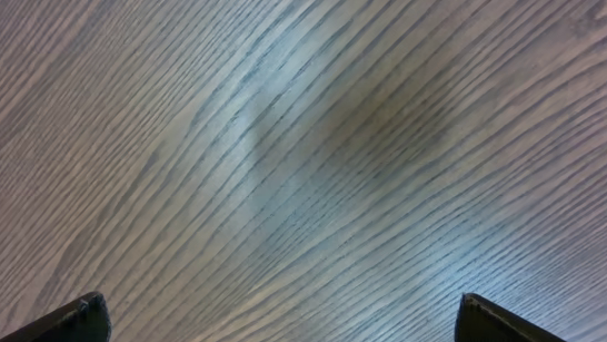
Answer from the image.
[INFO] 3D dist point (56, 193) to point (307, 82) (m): 0.202
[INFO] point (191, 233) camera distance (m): 0.256
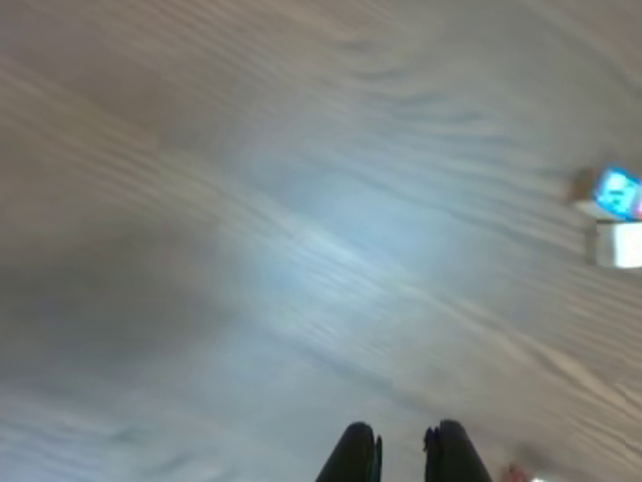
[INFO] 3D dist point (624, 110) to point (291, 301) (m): 0.285
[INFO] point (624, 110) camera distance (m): 0.421
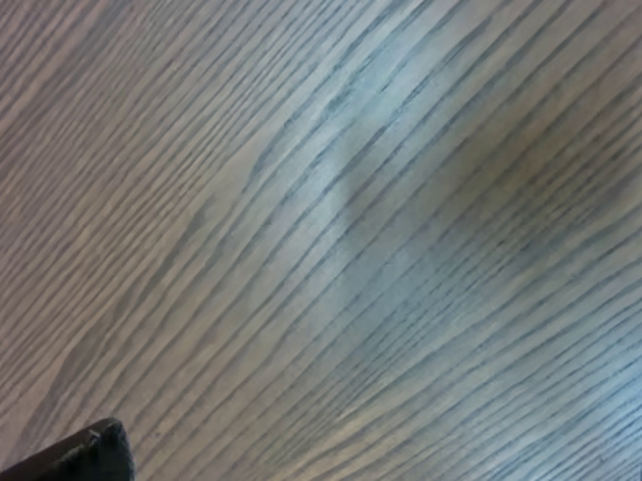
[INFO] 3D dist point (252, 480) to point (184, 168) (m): 0.167
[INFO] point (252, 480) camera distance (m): 0.288
